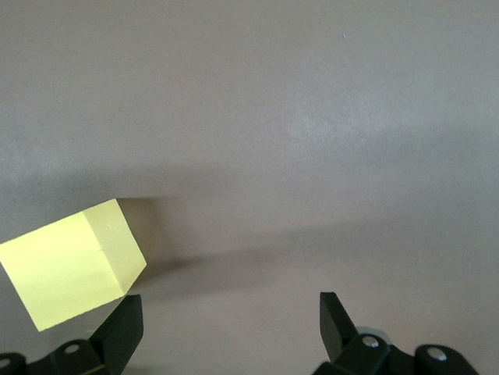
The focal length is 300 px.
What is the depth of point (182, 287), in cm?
26.1
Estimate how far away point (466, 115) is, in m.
0.27
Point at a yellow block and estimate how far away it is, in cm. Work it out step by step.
Location: (80, 262)
Endpoints: (56, 221), (92, 308)
Size in pixels = sqrt((92 - 56)**2 + (308 - 221)**2) = 94 px
True size ~ 6.1 cm
Distance = focal length * true size / size in pixels = 300 * 6.1 / 94 = 19.5 cm
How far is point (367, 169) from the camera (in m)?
0.26
